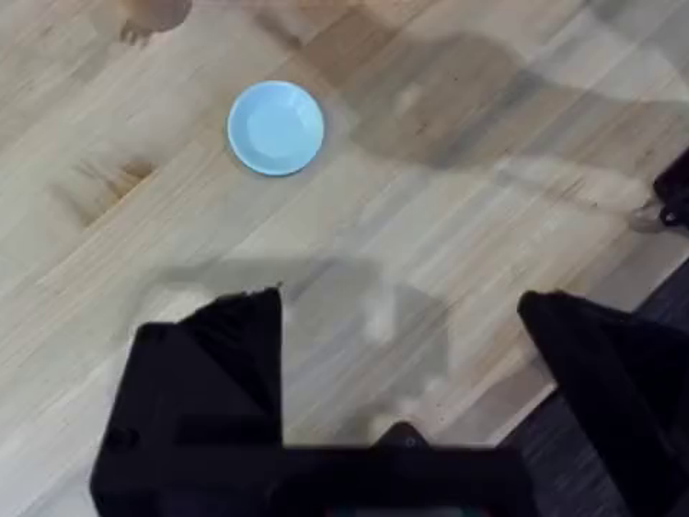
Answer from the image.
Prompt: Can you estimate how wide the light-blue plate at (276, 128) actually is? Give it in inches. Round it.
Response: My estimate is 3 in.

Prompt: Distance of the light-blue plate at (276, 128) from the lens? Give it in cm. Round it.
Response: Looks like 44 cm.

